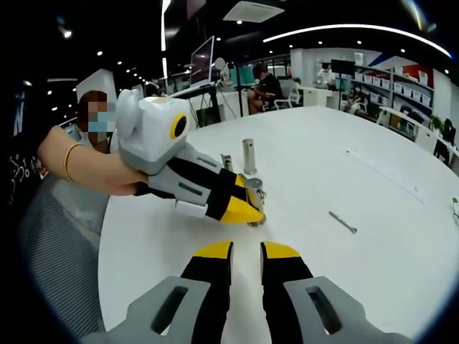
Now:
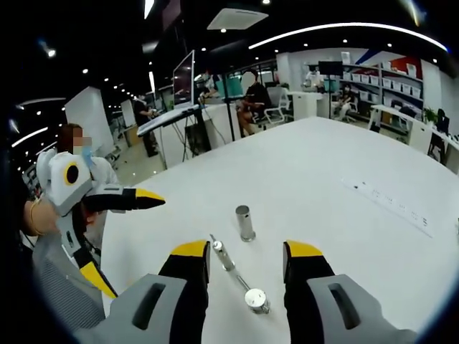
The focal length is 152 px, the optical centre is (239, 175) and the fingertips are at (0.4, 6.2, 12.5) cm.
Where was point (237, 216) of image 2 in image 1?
[242, 150]
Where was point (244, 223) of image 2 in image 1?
[249, 158]
